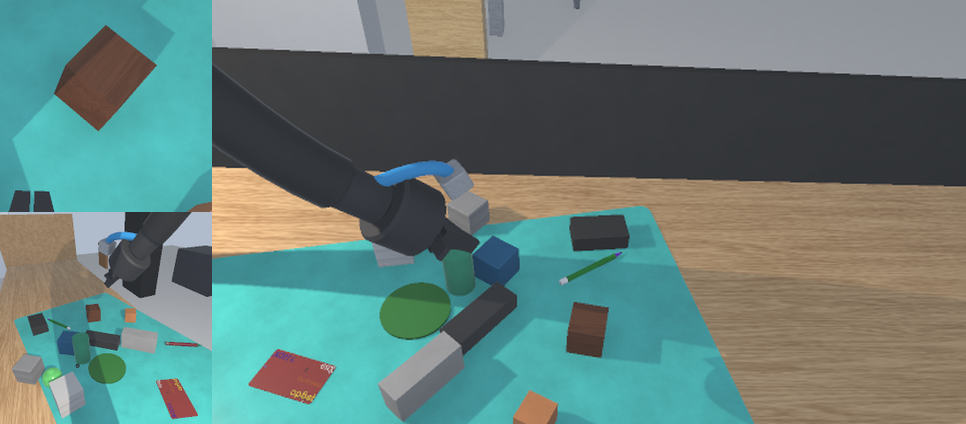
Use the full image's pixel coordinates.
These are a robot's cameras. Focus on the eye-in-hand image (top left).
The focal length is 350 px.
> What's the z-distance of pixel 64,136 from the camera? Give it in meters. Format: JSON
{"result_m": 0.27}
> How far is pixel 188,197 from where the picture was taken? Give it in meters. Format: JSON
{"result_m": 0.29}
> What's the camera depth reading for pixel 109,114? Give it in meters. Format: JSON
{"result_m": 0.26}
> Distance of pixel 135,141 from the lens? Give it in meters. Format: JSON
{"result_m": 0.29}
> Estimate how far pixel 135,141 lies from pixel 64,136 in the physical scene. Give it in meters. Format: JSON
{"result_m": 0.06}
